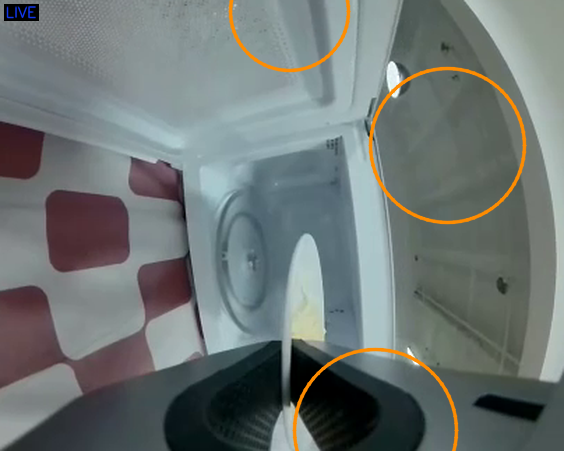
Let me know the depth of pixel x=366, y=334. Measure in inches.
The camera is 8.0 in from pixel x=366, y=334.
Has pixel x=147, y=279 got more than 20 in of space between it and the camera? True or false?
false
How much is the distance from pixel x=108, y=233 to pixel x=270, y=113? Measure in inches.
~7.5 in
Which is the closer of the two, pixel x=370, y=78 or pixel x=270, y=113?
Pixel x=370, y=78 is nearer.
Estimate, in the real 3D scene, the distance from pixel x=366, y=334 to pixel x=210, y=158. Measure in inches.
Roughly 10.7 in in a straight line.
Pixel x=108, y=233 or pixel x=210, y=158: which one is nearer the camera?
Pixel x=108, y=233 sits closer.
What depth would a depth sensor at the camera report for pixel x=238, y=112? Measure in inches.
Roughly 6.9 in from the viewpoint.
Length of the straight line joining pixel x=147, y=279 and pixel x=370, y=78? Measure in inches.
Approximately 11.1 in.
